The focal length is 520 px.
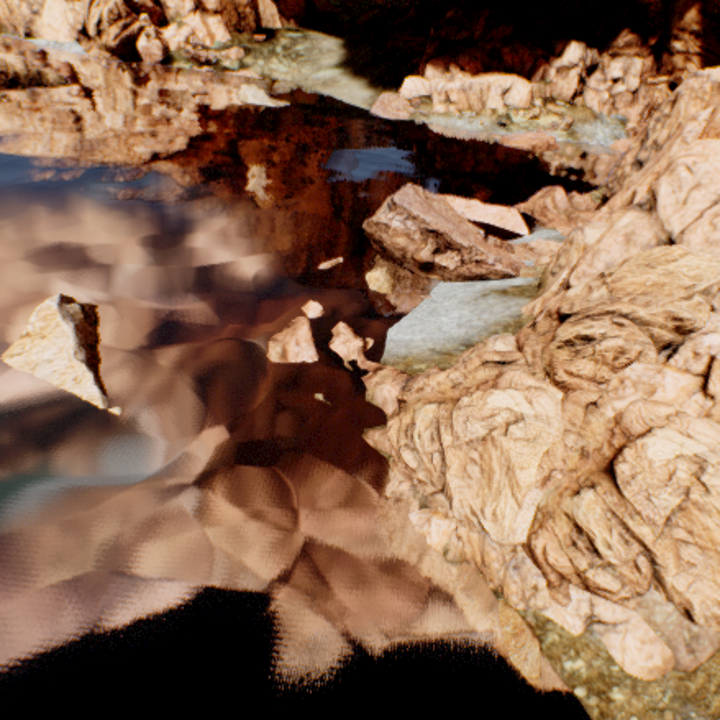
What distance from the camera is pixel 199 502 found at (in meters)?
8.69

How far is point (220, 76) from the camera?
1888 inches

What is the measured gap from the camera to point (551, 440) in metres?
7.52

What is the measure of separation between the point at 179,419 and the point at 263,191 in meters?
14.4

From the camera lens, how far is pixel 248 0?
5451 centimetres

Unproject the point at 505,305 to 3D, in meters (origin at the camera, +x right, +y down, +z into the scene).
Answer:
(4.01, -1.49, 13.98)

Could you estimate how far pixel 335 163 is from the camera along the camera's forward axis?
27.1 meters

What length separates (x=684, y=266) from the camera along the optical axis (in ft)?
26.4

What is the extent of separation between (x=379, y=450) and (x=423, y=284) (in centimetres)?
758

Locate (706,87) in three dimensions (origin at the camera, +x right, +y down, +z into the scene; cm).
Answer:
(1153, -907, 1636)

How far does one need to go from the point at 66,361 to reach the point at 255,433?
4211 mm

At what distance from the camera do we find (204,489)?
8.91 metres

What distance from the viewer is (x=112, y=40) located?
4685 centimetres

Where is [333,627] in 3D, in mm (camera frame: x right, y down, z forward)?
(-320, 3555, 7149)

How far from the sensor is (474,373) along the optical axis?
895cm

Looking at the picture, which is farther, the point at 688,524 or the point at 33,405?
the point at 33,405

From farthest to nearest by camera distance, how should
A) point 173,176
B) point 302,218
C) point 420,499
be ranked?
point 173,176 > point 302,218 > point 420,499

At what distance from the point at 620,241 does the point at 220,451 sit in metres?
8.16

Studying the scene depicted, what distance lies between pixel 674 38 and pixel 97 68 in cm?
4770

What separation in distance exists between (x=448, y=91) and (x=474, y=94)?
6.89 feet

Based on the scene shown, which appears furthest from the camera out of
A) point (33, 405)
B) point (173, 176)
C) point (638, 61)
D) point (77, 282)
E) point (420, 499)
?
point (638, 61)

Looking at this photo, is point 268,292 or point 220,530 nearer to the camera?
point 220,530

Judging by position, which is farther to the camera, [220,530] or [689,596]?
[220,530]
